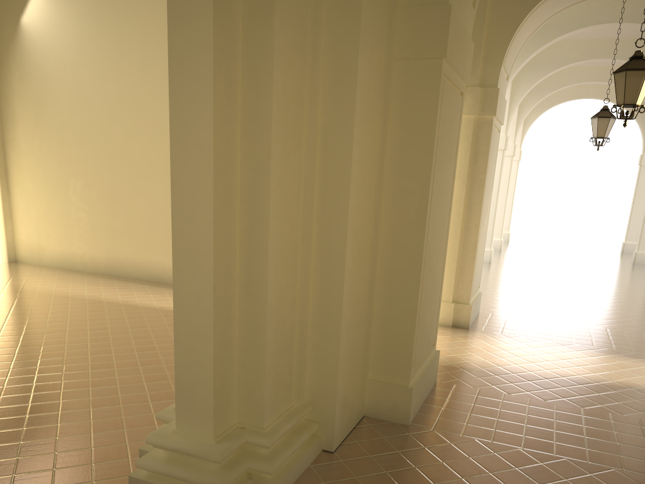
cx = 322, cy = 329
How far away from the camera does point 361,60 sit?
14.2 feet

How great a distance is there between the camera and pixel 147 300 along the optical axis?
10.6 m

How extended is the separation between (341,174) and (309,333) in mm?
1404

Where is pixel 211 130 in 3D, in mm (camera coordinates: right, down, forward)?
(-738, -1326, 3661)

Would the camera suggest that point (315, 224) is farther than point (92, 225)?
No

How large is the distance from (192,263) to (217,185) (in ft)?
1.90

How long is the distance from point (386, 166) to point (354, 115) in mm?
1055

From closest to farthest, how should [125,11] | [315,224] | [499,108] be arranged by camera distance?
[315,224], [499,108], [125,11]

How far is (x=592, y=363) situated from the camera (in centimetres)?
827

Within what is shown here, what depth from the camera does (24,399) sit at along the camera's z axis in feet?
19.6

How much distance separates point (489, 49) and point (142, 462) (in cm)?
818

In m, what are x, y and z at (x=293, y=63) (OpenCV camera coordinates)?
(-0.21, -1.94, 4.01)

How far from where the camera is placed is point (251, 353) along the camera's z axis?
4.37 meters

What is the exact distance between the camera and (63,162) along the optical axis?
12.6 meters

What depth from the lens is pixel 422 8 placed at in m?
4.89

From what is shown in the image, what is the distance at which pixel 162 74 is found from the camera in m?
11.1

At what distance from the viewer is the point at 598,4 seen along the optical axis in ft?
40.7

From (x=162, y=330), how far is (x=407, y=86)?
5415mm

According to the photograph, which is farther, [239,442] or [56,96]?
[56,96]

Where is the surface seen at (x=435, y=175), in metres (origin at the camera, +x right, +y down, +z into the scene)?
(1.11, -1.52, 5.42)

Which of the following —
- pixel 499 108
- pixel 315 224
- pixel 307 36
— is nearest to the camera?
pixel 307 36

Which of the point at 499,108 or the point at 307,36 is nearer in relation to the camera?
the point at 307,36

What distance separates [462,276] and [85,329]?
635cm
